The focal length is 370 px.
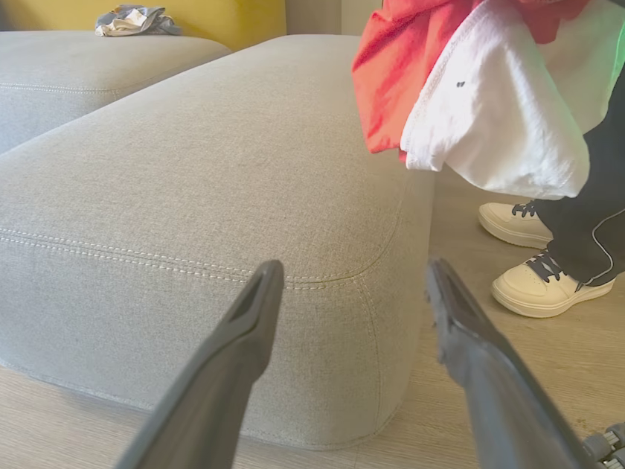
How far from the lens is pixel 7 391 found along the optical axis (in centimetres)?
63.5

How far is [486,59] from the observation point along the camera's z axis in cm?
17.8

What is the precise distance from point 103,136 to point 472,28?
45.5 centimetres

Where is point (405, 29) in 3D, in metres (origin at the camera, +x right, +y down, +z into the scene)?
(0.057, -0.128, 0.219)

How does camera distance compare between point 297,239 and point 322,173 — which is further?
point 322,173

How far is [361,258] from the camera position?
0.327m

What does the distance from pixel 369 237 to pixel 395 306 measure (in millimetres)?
70

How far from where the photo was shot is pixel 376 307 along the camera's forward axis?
322mm

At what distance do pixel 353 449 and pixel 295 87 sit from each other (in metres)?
0.561

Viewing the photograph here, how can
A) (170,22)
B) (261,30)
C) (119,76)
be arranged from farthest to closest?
1. (261,30)
2. (170,22)
3. (119,76)

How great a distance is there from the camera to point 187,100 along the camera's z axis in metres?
0.572

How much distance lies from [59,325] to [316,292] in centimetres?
27.7

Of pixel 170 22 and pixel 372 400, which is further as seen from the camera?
pixel 170 22

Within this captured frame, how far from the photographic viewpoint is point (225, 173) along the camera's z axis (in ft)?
1.299

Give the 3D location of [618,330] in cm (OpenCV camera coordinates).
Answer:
(60.2, 19.2, 64.1)

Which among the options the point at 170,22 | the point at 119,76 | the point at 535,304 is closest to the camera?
the point at 535,304

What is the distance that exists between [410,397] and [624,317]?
0.498 meters

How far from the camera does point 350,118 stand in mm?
504

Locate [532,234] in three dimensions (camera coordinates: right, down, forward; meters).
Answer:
(0.527, 0.000, 0.819)

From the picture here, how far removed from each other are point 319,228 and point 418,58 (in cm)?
16.8

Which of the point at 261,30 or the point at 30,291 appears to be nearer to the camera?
the point at 30,291

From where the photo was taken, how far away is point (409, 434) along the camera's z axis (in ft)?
1.727

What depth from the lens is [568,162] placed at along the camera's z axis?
19.1 centimetres
